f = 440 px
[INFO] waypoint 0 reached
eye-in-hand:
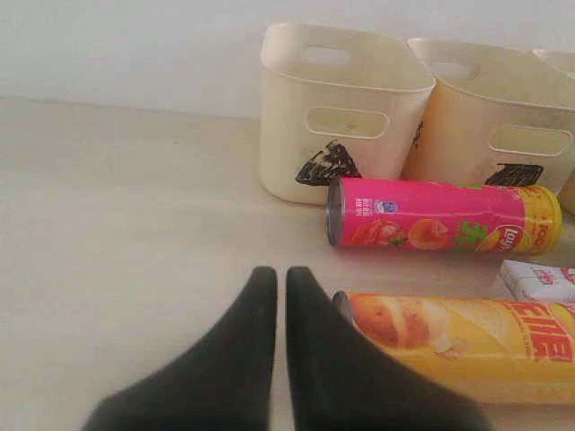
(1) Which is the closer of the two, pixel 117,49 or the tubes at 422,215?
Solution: The tubes at 422,215
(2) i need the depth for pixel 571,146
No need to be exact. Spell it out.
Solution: Forty-three centimetres
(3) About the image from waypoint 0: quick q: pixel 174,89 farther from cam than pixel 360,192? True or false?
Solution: True
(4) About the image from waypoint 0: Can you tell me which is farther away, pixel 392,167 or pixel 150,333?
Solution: Pixel 392,167
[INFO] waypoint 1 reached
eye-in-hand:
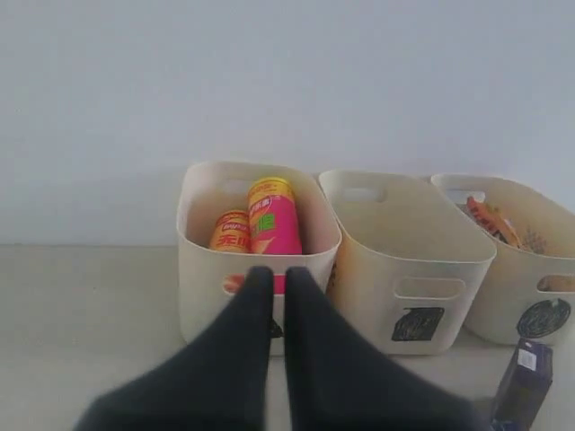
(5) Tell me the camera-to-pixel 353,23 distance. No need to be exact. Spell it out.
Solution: Fifty-seven centimetres
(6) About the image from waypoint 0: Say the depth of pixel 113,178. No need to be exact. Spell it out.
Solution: Forty-nine centimetres
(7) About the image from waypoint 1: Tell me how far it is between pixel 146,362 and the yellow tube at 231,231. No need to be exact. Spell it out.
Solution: Nineteen centimetres
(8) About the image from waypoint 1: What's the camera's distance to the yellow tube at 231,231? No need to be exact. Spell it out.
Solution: Sixty centimetres
